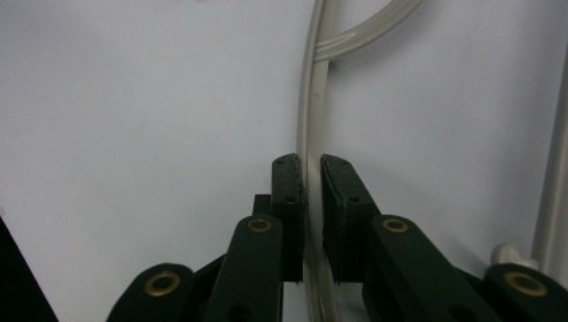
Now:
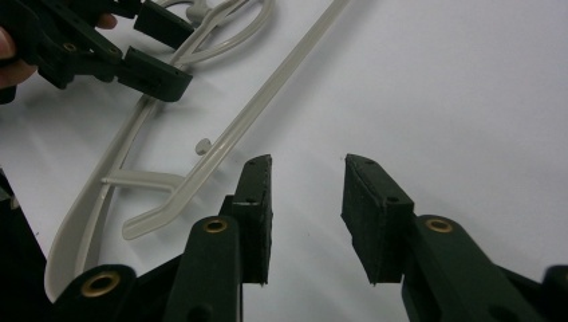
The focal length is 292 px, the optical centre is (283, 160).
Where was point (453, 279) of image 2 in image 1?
on the gripper
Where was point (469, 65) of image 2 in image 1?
out of view
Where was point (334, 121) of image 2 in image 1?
[405, 60]
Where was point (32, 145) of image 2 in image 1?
out of view
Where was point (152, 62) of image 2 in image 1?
moved
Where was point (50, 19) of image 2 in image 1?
out of view
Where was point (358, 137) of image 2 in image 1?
[441, 88]
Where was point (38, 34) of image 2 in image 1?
out of view
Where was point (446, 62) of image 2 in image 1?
out of view
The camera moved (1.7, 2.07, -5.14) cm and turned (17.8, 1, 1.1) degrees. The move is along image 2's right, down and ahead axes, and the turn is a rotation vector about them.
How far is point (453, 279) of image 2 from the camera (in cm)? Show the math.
In image 1: it moves with the camera, so can't triangulate
Depth ≈ 5.3 cm
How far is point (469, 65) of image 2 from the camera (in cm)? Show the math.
In image 1: out of view, so can't triangulate
Depth ≈ 19.4 cm
